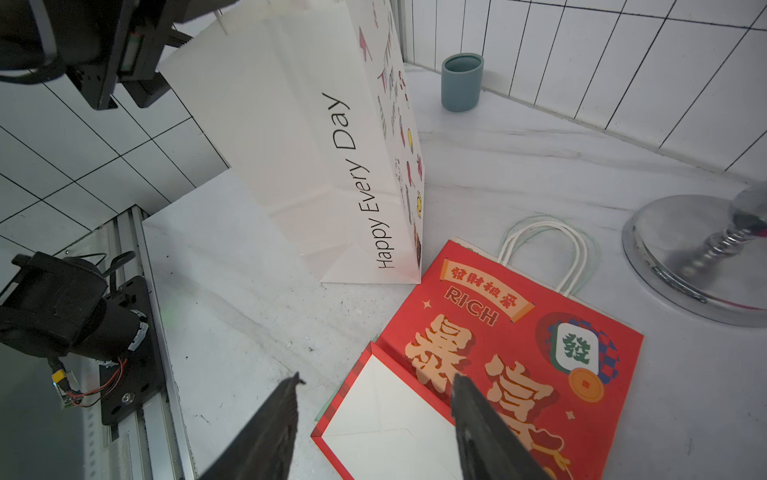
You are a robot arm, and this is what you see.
Query: Checking alignment with the red paper bag @ x=547, y=355: does the arm go left or right?
Result: Right.
Query: Which ways, and how much each, should the gripper shift so its fingertips land on the white paper bag @ x=289, y=82? Don't use digits.
Result: Five centimetres to the left, nine centimetres up, twelve centimetres forward.
Query: How much approach distance remains between the fingertips and the red paper bag @ x=547, y=355? Don't use digits.
Result: Thirteen centimetres.
